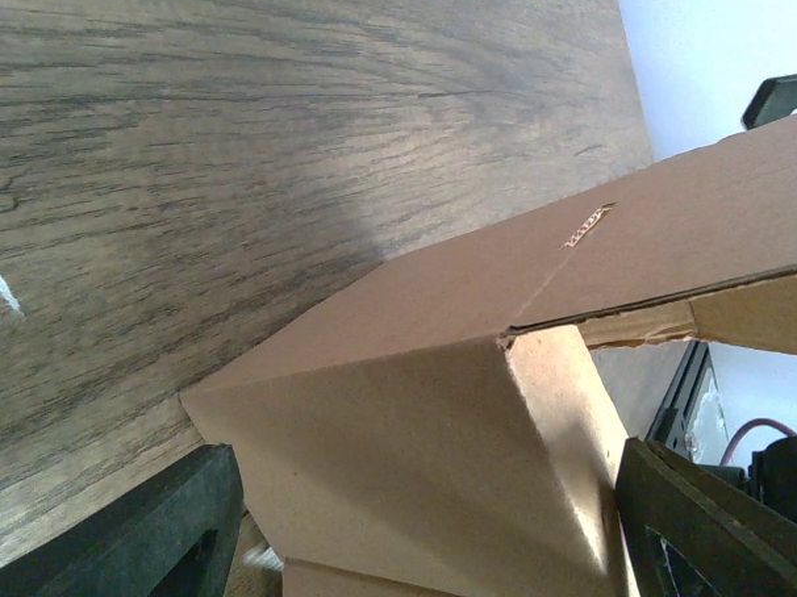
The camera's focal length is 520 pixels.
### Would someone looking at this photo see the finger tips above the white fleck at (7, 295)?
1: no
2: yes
1

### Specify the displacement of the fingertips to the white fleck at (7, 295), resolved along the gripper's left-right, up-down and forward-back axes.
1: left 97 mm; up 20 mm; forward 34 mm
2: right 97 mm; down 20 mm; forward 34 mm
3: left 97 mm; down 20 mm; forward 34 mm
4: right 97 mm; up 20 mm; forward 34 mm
1

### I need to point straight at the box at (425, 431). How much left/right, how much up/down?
Left 1 mm; up 11 mm

